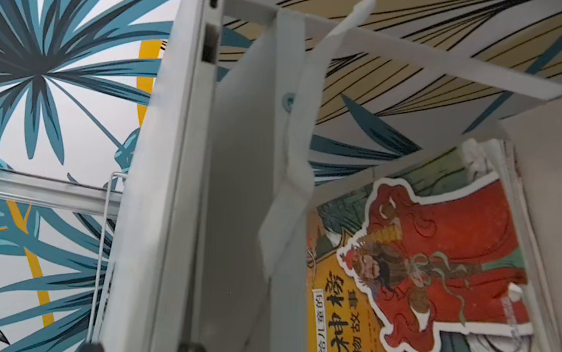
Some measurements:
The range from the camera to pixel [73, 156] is 50 centimeters.
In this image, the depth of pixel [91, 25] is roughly 29 centimeters.
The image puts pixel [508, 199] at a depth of 24 centimeters.
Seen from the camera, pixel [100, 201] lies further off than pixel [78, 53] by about 30 centimeters.
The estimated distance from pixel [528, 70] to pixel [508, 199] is 16 centimeters.
